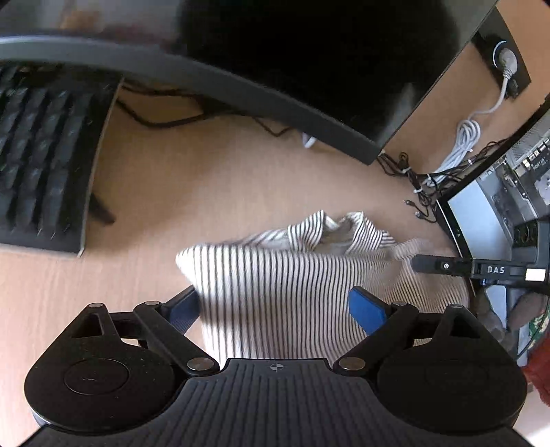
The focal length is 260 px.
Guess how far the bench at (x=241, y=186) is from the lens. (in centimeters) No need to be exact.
about 22 centimeters
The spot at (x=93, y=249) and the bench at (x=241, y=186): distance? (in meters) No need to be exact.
about 0.13 meters
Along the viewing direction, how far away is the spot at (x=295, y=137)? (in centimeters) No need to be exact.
about 31 centimeters
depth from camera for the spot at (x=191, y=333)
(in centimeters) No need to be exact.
about 13 centimeters
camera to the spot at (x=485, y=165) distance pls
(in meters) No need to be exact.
about 0.35 meters
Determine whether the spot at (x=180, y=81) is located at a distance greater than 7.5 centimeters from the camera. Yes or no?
yes
